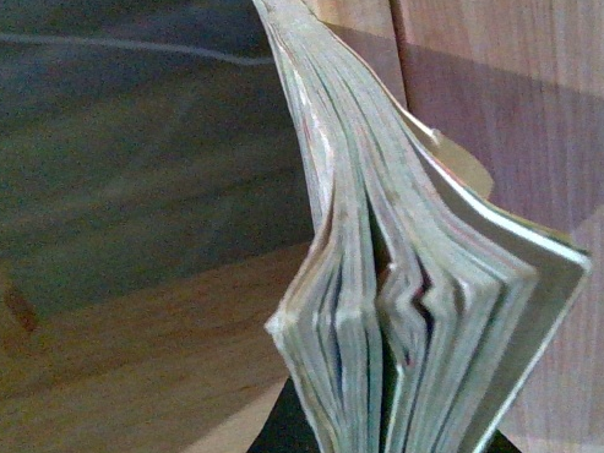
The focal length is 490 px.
1. What's the camera's distance to the spot at pixel (x=400, y=318) in mm?
Estimated at 63 mm.
2. What's the camera's distance to the spot at pixel (x=536, y=36) in mm?
Estimated at 121 mm.
3. What's the camera's distance to the spot at pixel (x=534, y=397) in mm?
Estimated at 190 mm.
4. What's the camera's distance to the spot at pixel (x=463, y=239) in mm?
Estimated at 68 mm.
5. What's the camera's distance to the spot at pixel (x=591, y=307) in mm?
Estimated at 171 mm.
6. What's the camera's distance to the spot at pixel (x=548, y=15) in mm?
Estimated at 119 mm.
